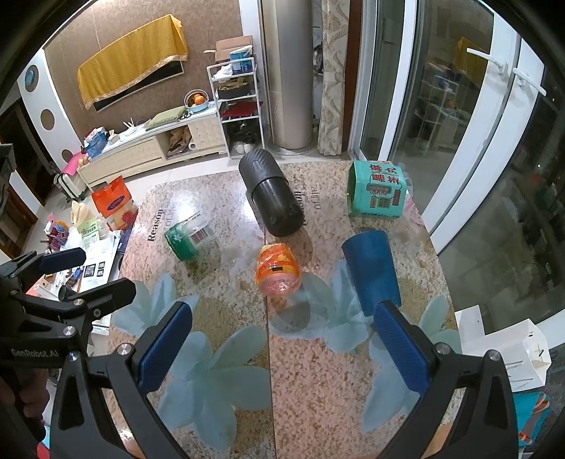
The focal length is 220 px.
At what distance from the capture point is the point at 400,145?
98.7cm

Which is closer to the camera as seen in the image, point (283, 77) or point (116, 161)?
point (283, 77)

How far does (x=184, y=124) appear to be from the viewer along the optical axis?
1413 millimetres

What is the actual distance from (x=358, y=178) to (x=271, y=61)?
1384mm

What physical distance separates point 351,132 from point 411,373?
1.771m

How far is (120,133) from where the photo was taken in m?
1.497

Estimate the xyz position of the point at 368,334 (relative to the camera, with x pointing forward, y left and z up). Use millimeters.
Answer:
(284, -124, -140)

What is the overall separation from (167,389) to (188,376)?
1.92 inches

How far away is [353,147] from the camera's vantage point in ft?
5.276

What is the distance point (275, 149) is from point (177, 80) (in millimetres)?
1102

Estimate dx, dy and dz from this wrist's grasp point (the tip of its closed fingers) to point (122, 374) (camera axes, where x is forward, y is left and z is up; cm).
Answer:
(-8.1, 5.8, -1.0)

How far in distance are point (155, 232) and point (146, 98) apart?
185.3cm

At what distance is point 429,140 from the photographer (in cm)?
131.1

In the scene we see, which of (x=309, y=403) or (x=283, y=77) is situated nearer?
(x=309, y=403)

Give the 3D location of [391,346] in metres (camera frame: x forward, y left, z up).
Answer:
(0.086, -0.052, -0.051)

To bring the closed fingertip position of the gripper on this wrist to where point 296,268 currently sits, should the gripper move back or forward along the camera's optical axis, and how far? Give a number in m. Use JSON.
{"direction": "forward", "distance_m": 0.163}

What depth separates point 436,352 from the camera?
0.061m

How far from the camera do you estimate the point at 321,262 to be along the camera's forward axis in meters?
0.352

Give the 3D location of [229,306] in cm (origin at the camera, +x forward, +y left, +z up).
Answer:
(32.0, 8.6, -10.4)

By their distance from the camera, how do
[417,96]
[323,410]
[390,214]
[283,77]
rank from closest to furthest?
[323,410] < [390,214] < [417,96] < [283,77]

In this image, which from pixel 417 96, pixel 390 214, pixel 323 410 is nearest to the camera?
pixel 323 410

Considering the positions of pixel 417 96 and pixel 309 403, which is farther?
pixel 417 96

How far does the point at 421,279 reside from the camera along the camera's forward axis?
321mm

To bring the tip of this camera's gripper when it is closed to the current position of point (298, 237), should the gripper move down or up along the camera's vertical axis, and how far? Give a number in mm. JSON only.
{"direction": "up", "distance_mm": 41}

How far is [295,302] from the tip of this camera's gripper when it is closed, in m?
0.200

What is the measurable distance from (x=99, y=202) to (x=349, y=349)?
3.169 feet

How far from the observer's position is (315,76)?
1304 millimetres
